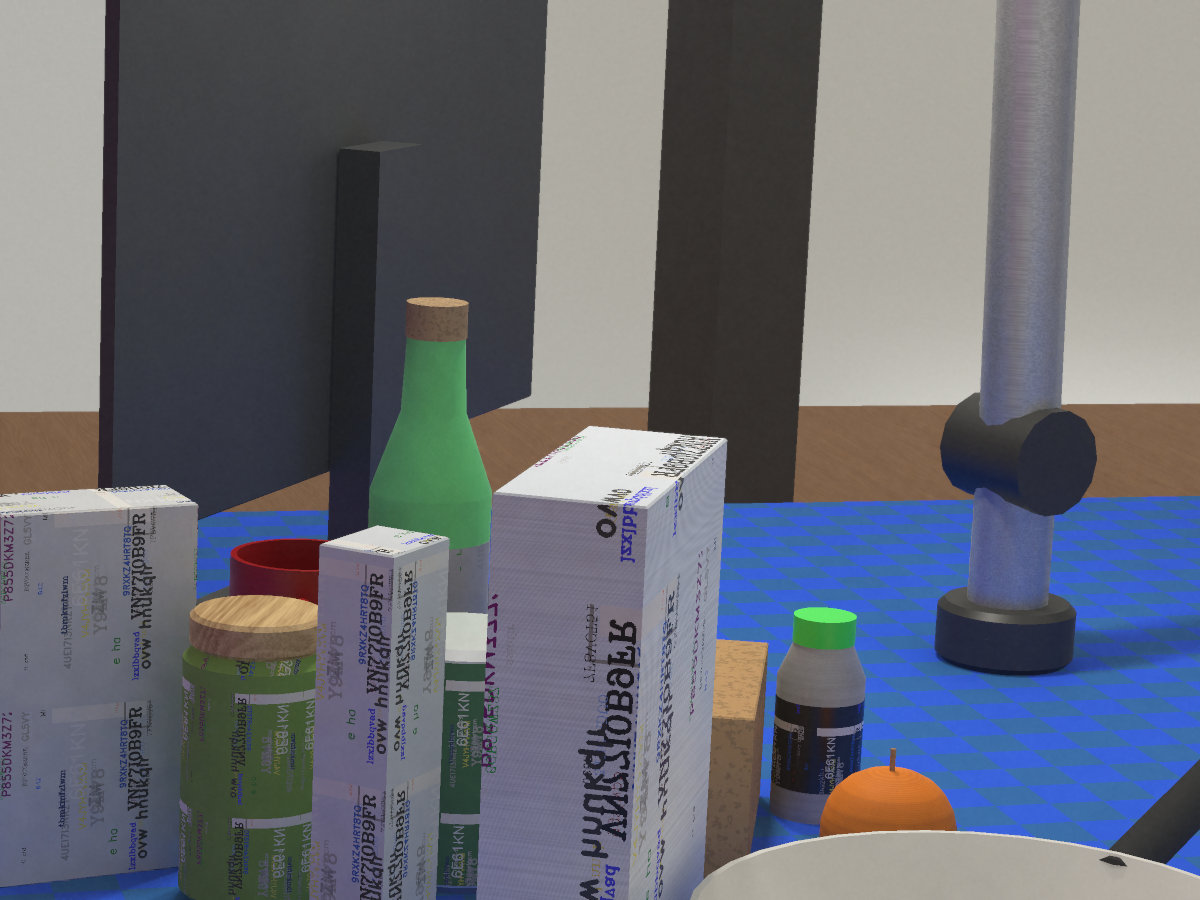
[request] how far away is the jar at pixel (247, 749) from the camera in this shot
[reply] 132 cm.
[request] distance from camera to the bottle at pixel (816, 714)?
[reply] 149 cm.
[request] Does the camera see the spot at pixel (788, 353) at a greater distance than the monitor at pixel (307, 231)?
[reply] Yes.
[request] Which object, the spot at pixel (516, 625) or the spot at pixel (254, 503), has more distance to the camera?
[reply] The spot at pixel (254, 503).
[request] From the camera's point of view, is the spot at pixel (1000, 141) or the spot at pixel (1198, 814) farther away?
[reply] The spot at pixel (1000, 141).
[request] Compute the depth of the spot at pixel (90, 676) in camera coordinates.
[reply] 136 cm.
